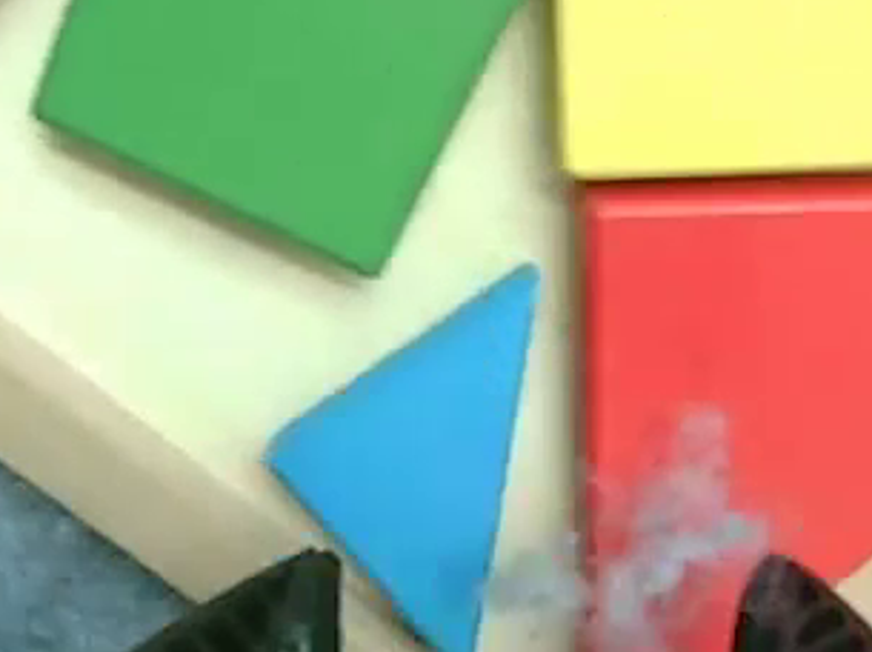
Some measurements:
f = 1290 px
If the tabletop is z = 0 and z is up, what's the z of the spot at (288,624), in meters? 0.033 m
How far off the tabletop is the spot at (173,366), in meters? 0.000 m
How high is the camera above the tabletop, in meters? 0.126 m
